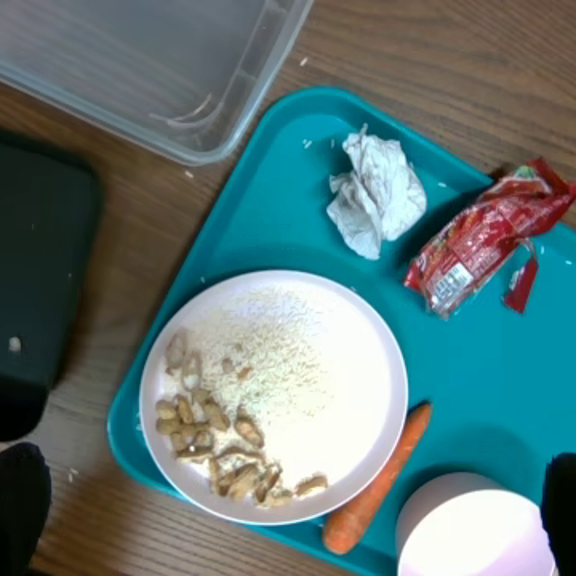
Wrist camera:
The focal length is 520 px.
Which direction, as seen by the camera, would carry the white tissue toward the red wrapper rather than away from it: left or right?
right
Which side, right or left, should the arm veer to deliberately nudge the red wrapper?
right
